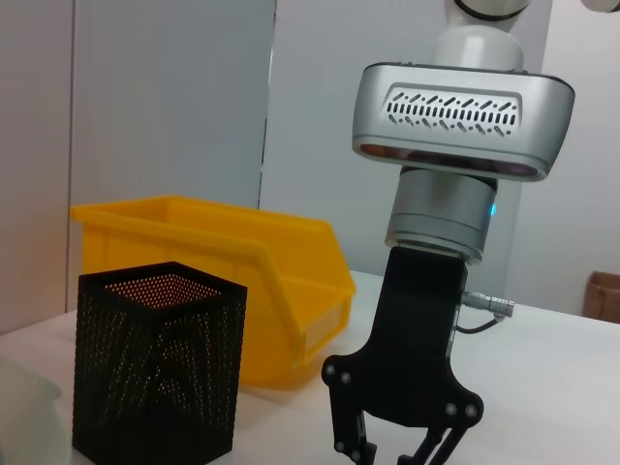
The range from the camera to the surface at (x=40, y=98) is 52.4 cm.
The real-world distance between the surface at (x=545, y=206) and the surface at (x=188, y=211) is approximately 234.6 cm.
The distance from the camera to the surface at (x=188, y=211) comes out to 60.7 cm.
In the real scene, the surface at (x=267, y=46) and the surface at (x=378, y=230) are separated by 32.8 cm, point to point.
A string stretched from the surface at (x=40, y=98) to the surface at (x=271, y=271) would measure 27.1 cm.
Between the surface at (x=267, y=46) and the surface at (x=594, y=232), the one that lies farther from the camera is the surface at (x=594, y=232).
